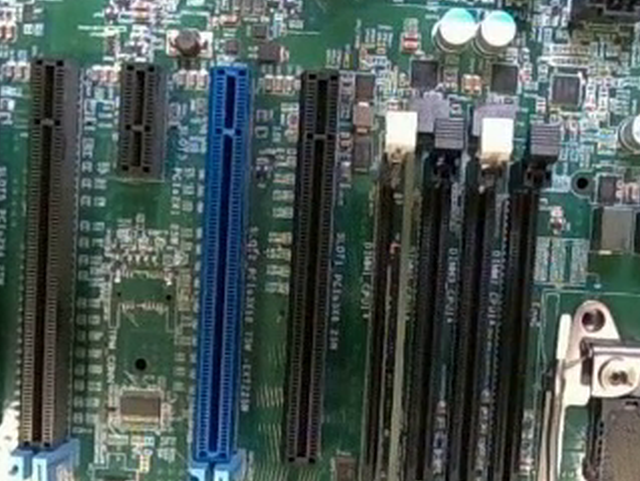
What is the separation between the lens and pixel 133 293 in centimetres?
18.7

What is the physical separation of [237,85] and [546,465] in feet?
0.357

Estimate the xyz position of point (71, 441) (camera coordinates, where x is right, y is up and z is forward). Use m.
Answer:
(-0.059, -0.048, 0.185)

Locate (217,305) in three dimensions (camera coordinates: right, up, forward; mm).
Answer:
(-24, -15, 183)

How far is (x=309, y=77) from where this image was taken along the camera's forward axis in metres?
0.181

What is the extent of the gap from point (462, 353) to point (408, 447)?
0.085 feet

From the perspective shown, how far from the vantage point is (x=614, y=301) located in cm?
18.7

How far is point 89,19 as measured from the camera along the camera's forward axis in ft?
0.617

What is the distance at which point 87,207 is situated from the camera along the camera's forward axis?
0.616ft

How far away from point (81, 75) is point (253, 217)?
52mm

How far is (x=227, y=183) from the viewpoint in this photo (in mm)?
182

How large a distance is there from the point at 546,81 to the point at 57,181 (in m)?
0.115

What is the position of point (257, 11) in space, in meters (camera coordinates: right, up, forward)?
(-0.014, 0.053, 0.188)

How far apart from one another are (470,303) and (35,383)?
0.332 feet

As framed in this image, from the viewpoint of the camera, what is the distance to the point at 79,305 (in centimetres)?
18.7

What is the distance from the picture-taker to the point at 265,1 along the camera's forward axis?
18.8 cm

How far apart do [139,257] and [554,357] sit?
0.101 m

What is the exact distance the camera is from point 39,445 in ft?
0.582
